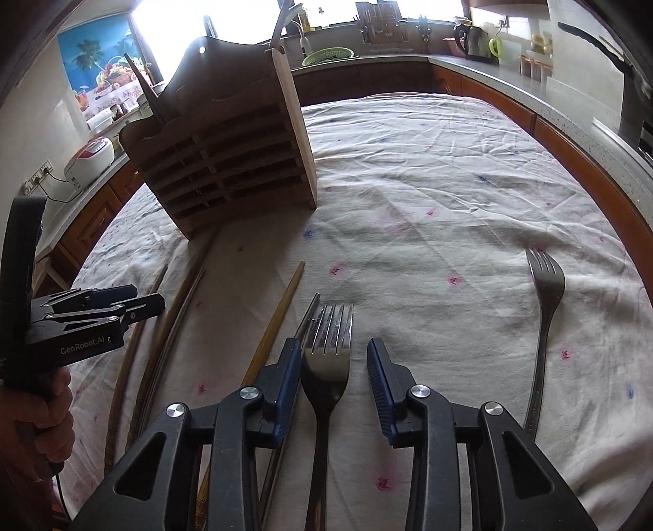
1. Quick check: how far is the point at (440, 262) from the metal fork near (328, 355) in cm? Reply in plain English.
My estimate is 9cm.
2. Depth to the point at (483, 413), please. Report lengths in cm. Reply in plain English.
6cm or so.
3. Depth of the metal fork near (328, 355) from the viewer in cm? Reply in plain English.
That's 12cm.
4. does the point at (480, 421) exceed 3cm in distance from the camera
Yes
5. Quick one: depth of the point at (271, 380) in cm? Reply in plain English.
Its depth is about 9cm.
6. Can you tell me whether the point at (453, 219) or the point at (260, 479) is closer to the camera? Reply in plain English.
The point at (260, 479) is in front.
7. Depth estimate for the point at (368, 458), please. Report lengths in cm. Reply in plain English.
It's 9cm away.
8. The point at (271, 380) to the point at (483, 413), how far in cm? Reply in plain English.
approx 8cm
